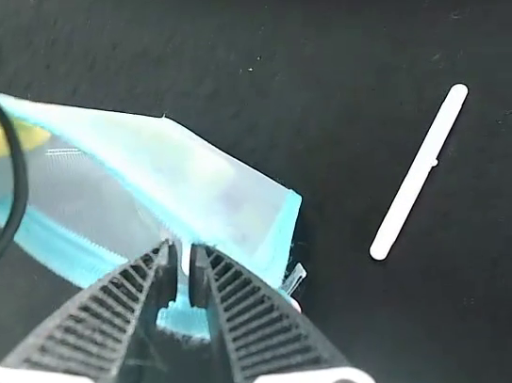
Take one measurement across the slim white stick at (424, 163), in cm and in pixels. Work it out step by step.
Actual span ≈ 13.9 cm
Edge pixels: (375, 260), (464, 85)
Apparent span = sqrt((464 - 375)^2 + (260 - 85)^2) = 196 px
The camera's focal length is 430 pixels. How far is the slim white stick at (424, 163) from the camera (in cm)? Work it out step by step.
Distance from the camera = focal length * actual span / apparent span = 430 * 13.9 / 196 = 30.5 cm
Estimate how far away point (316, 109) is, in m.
0.32
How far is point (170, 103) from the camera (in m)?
0.34
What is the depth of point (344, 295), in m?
0.29
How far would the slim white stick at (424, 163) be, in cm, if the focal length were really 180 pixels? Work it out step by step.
Distance from the camera = focal length * actual span / apparent span = 180 * 13.9 / 196 = 12.8 cm
